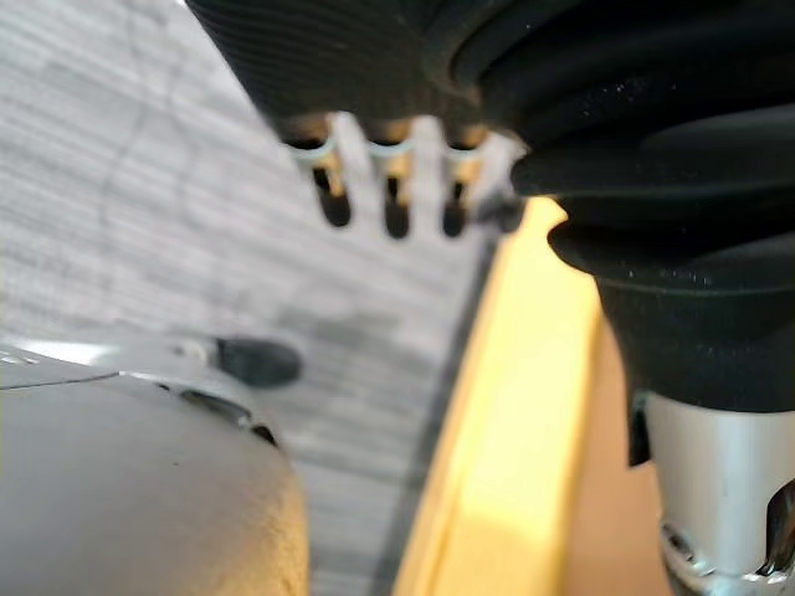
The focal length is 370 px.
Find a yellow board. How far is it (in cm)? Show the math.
Pixel: (492, 518)
Edges: (455, 392), (581, 429)
Span in pixels = √((581 - 455)² + (429 - 392)²) = 131 px
Physical span ≈ 16.0 cm
Depth = focal length · physical span / span in pixels = 370 · 16.0 / 131 = 45.2 cm
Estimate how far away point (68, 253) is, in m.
0.456
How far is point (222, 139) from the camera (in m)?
0.552
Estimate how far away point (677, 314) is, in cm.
6.1
